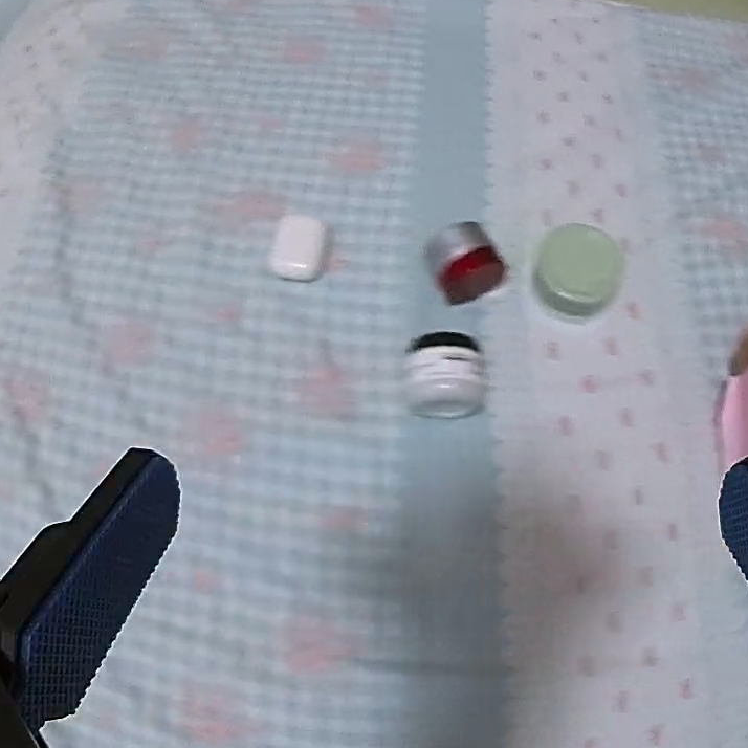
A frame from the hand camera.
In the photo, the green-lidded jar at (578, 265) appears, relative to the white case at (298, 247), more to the right.
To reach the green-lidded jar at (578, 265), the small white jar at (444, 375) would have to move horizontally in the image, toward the right.
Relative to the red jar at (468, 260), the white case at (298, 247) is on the left in the image.
